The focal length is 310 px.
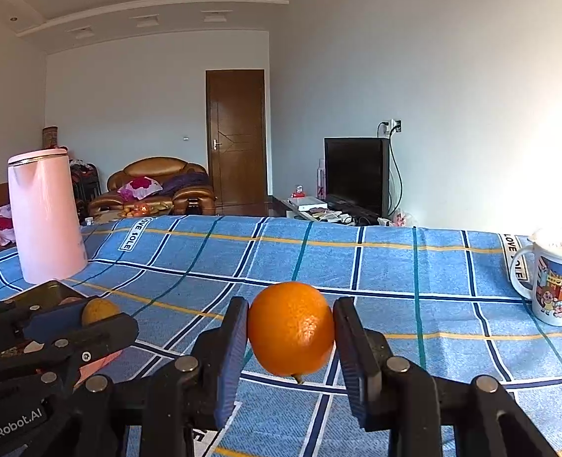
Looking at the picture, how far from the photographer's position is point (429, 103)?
133.2cm

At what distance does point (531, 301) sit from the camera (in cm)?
28.9

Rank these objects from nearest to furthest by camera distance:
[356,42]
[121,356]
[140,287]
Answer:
[121,356]
[140,287]
[356,42]

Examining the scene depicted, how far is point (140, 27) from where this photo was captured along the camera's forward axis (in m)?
3.206

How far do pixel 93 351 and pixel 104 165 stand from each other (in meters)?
4.515

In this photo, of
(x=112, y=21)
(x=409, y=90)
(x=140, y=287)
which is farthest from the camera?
(x=112, y=21)

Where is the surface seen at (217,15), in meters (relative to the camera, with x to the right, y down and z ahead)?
(-0.875, -2.857, 3.303)

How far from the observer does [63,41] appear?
2.904 meters

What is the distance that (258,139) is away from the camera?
4.483 m

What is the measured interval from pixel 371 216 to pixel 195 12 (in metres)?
3.508

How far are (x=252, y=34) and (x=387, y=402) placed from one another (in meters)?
4.907

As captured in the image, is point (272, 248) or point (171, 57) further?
point (171, 57)

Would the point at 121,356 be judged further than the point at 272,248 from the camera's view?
No

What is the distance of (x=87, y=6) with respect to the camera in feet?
7.823

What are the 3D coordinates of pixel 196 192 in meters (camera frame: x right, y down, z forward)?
(-0.979, -0.409, 3.406)

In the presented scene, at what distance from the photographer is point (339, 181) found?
6.779ft

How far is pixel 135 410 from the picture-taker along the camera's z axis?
64mm

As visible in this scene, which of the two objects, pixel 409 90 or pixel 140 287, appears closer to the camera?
pixel 140 287

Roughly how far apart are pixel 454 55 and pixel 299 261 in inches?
52.37

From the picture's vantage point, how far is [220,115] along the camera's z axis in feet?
13.873

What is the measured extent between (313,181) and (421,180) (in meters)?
1.595

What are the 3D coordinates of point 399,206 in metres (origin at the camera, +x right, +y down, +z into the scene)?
(0.701, -0.132, 1.708)

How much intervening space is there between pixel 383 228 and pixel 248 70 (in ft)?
14.598
